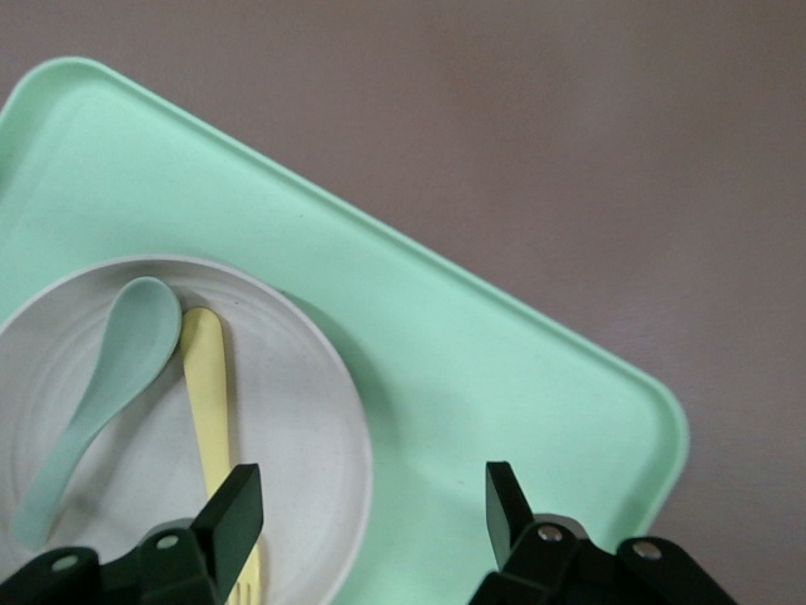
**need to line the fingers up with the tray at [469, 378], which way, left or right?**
The tray at [469, 378] is positioned to the gripper's right.

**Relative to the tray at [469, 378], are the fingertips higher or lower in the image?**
In the image, the fingertips appear lower than the tray at [469, 378].

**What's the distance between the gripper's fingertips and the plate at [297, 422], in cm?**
The plate at [297, 422] lies roughly 9.4 centimeters from the fingertips.

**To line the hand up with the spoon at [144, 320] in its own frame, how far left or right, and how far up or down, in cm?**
The sideways and vertical offset from the gripper's axis to the spoon at [144, 320] is 11.4 centimeters to the left and 4.4 centimeters up.

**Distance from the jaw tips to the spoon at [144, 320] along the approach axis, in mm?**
In the gripper's forward direction, the gap from the tips to the spoon at [144, 320] measures 75 millimeters.

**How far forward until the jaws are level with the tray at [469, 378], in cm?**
The approach depth from the fingertips to the tray at [469, 378] is about 8.5 centimeters.

